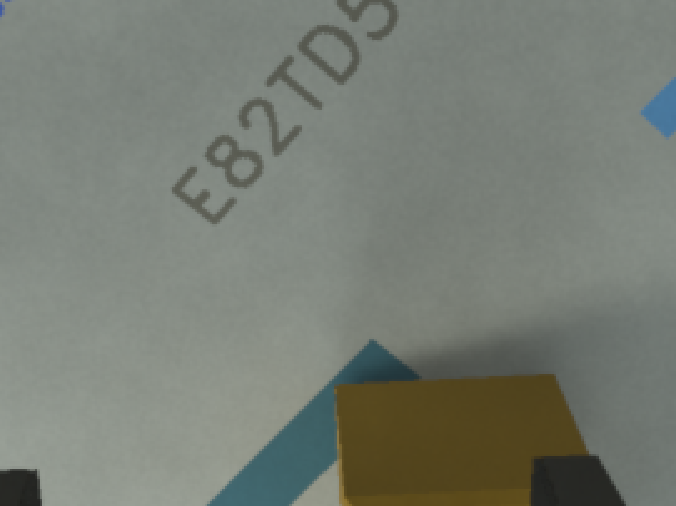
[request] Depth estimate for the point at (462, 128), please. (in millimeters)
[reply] Roughly 151 mm
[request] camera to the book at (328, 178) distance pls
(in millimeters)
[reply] Roughly 153 mm
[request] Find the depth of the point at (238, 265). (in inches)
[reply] Roughly 6.2 in
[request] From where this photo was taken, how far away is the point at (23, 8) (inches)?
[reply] Roughly 5.6 in
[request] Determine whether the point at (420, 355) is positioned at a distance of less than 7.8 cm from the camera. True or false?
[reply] False
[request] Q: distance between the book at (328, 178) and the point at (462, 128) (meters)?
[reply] Roughly 0.017 m
